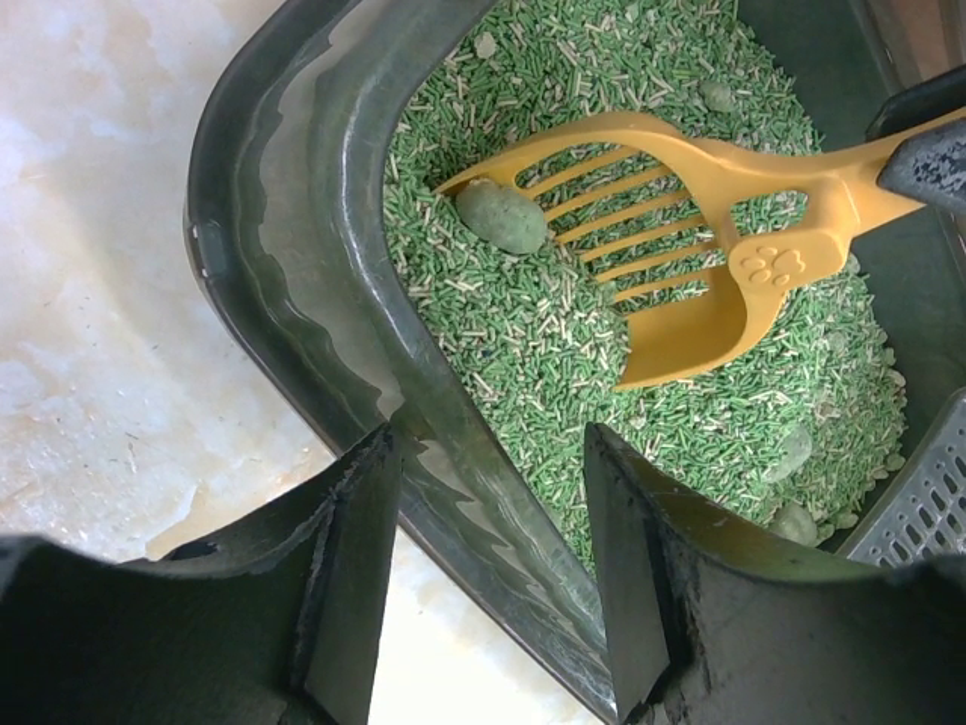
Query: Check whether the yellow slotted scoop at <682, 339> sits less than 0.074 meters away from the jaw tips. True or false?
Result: false
